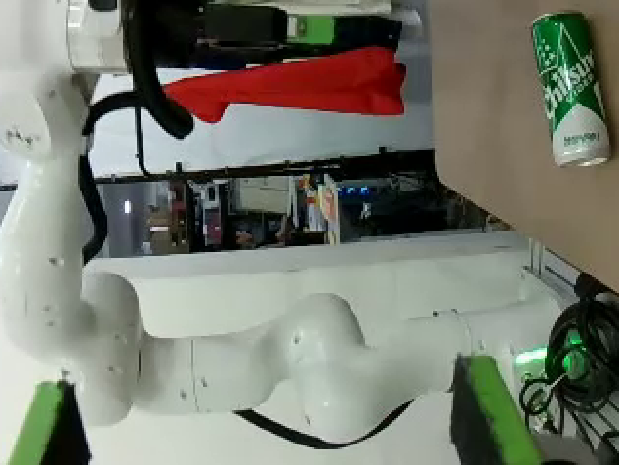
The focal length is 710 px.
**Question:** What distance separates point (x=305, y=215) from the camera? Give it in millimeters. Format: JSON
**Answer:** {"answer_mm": 3639}

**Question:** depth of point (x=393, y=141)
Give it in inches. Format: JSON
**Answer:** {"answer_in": 119.5}

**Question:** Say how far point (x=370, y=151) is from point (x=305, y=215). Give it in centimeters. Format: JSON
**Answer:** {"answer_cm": 73.0}

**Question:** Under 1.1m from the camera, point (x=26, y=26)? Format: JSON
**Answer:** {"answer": true}

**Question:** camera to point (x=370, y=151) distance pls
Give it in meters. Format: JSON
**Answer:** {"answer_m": 3.020}

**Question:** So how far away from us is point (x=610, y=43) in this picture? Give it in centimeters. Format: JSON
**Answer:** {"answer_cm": 55.6}

